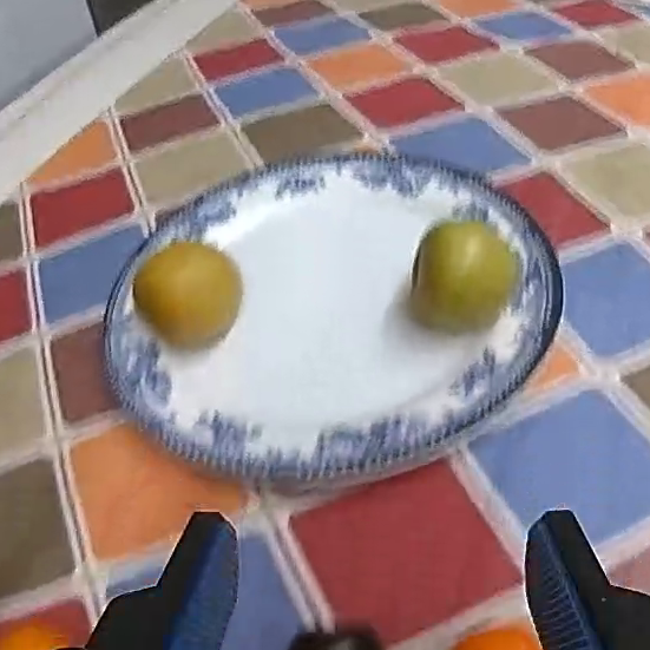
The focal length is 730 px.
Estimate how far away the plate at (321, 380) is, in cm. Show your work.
True span: about 21.6 cm
Edge pixels: (104, 335), (562, 300)
Span in the image = sqrt((562 - 104)^2 + (335 - 300)^2) = 459 px
Depth = focal length * true span / span in the image = 730 * 21.6 / 459 = 34.4 cm
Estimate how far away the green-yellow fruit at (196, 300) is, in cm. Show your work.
True span: about 4.8 cm
Edge pixels: (158, 251), (223, 335)
Span in the image = sqrt((223 - 158)^2 + (335 - 251)^2) = 106 px
Depth = focal length * true span / span in the image = 730 * 4.8 / 106 = 33.1 cm
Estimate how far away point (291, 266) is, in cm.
37.1
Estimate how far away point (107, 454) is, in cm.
30.0
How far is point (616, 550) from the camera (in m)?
0.25
